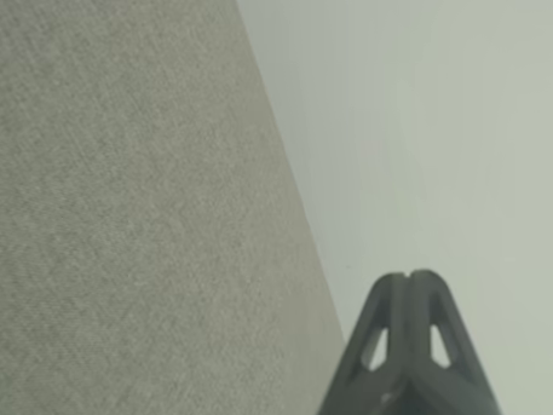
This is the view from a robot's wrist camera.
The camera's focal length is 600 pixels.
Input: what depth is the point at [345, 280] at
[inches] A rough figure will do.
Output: Somewhere near 29 inches.
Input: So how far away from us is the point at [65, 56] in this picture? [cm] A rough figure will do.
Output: Looks like 23 centimetres.
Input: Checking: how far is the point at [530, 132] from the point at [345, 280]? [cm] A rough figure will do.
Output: Roughly 29 centimetres.
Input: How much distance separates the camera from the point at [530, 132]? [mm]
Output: I'd estimate 563 millimetres.
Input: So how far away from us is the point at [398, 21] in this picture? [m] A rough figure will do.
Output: Maybe 0.55 metres.
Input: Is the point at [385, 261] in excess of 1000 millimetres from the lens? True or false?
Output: False
